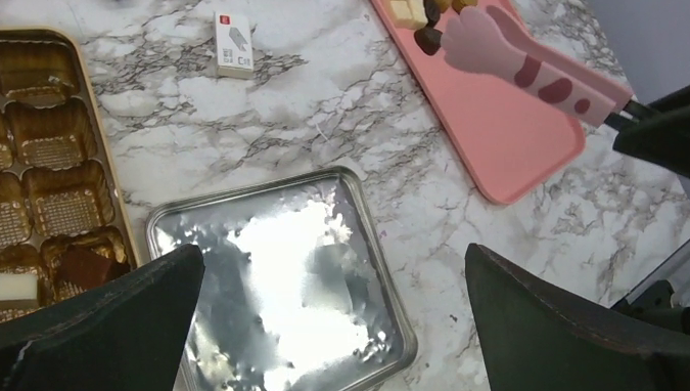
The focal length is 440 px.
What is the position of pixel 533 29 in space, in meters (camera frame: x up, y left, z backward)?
(0.237, -0.269, -0.624)

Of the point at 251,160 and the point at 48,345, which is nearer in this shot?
the point at 48,345

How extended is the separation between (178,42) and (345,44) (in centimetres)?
16.6

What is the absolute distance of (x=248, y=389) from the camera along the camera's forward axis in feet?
1.06

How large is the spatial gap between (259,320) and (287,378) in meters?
0.05

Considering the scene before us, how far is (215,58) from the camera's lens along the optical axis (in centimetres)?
39.0

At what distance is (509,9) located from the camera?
0.60 meters

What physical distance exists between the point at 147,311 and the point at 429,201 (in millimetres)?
367

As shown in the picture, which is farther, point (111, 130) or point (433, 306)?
point (433, 306)

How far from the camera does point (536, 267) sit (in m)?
0.49

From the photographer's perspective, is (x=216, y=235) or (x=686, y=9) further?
(x=686, y=9)

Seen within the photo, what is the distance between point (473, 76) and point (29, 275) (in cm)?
47.5

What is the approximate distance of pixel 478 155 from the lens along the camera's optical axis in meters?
0.50

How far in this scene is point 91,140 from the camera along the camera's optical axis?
298mm

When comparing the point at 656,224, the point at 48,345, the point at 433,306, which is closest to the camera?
the point at 48,345

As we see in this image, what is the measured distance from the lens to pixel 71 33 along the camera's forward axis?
1.123 ft

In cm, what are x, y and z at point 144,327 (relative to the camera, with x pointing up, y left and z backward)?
(-3.2, 4.8, -10.7)

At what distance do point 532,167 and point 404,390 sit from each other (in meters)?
0.31

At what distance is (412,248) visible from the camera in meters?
0.42

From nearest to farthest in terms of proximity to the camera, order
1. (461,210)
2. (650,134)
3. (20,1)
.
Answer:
(650,134)
(20,1)
(461,210)

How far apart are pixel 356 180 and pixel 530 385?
32.1 centimetres

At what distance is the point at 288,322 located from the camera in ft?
1.14

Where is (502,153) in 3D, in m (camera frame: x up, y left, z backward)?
(0.050, -0.185, -0.515)
